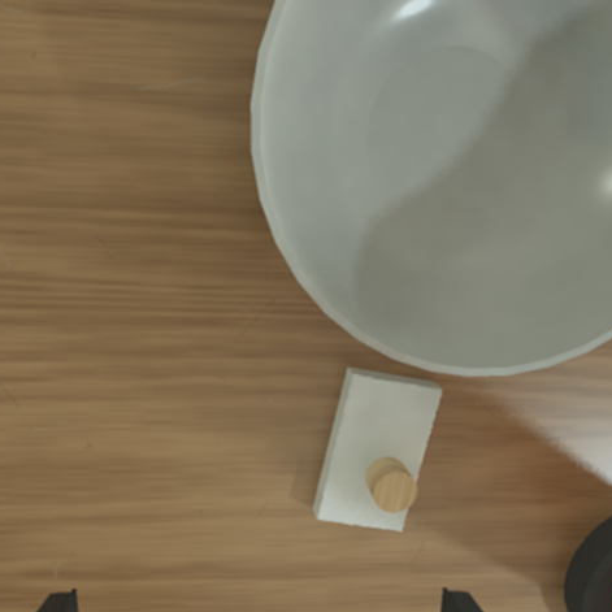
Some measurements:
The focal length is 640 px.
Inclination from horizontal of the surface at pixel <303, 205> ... 54 deg
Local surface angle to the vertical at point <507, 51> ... 79 deg
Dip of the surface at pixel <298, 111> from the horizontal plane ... 48 deg
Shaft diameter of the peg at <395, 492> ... 0.8in
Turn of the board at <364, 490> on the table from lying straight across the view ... 77 deg
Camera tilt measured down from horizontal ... 75 deg
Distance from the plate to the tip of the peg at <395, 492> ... 0.6in
